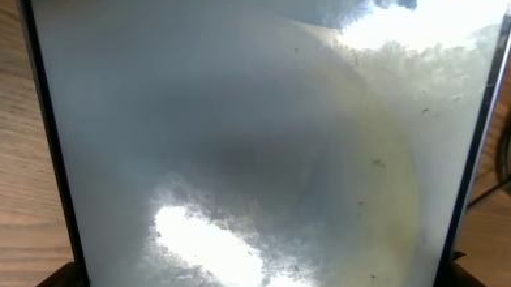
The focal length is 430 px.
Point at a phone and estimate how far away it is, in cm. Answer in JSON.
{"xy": [270, 38], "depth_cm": 6.9}
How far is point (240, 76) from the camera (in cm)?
7.1
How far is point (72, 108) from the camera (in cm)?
7.2
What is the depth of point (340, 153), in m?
0.077
